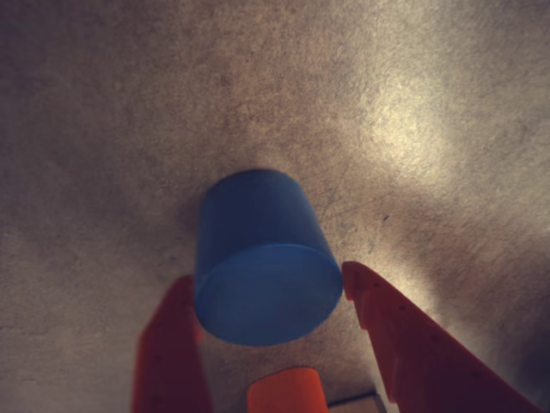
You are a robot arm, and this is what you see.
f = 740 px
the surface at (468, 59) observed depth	5.7 inches
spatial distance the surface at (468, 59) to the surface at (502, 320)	7.6 inches
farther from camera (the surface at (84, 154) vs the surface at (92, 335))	the surface at (92, 335)
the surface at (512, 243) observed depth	9.4 inches
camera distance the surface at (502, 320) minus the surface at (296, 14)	7.4 inches
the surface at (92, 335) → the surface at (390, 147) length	3.8 inches
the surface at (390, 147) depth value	6.3 inches
